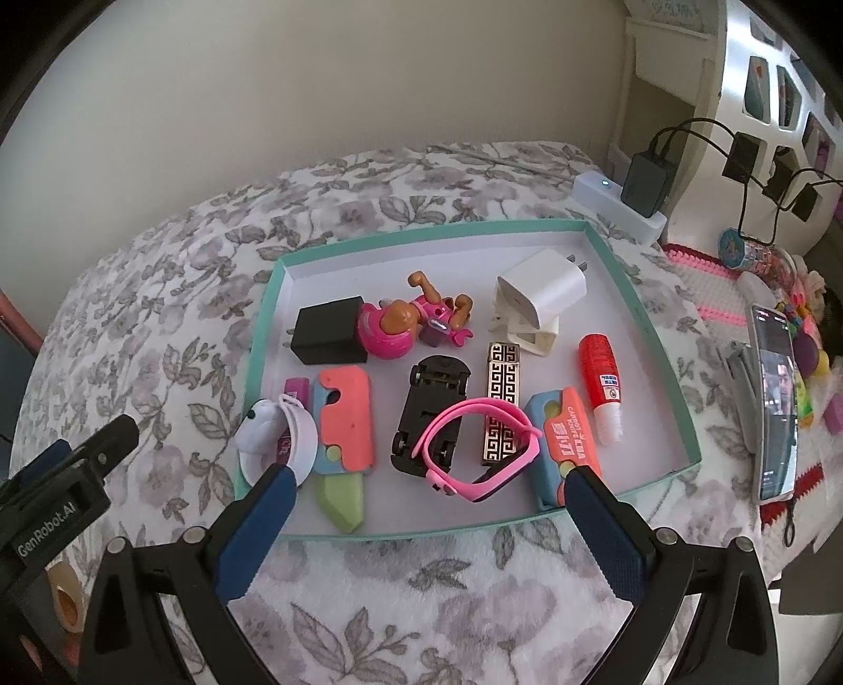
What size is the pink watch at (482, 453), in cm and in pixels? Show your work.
True size ≈ 4.9 cm
Edges: (443, 411), (508, 481)
Size in pixels = √((508 − 443)² + (481 − 411)²) = 96 px
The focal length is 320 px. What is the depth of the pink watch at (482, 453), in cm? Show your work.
Depth = focal length × true size ÷ size in pixels = 320 × 4.9 ÷ 96 = 16.3 cm
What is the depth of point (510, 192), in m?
0.326
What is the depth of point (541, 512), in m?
0.160
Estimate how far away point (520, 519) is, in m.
0.147
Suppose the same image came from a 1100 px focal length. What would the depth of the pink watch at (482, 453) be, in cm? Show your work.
Depth = focal length × true size ÷ size in pixels = 1100 × 4.9 ÷ 96 = 56.1 cm
